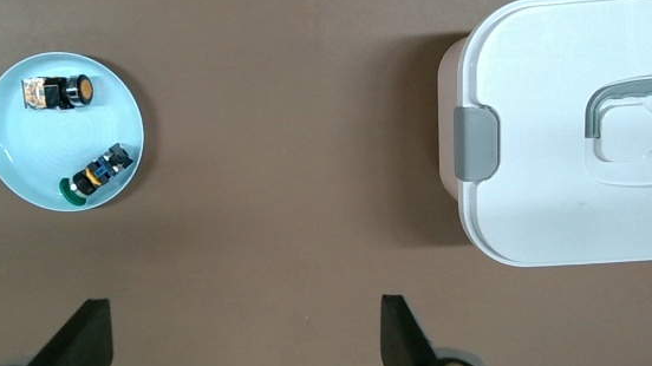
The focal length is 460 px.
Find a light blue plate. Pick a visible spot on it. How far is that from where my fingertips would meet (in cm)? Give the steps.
Where the fingertips would meet: pixel (249, 305), depth ≈ 16.4 cm
Light blue plate: pixel (36, 148), depth ≈ 54.0 cm
Ahead = object depth - fingertip depth = 54.0 - 16.4 = 37.6 cm
Right of the fingertips ≈ -27.6 cm
Down from the fingertips ≈ -4.4 cm
Straight-line distance = √(ahead² + right² + down²) = √(37.6² + (-27.6)² + (-4.4)²) = 46.8 cm
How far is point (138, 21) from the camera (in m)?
0.524
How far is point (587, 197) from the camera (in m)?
0.395
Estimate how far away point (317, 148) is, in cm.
54.7
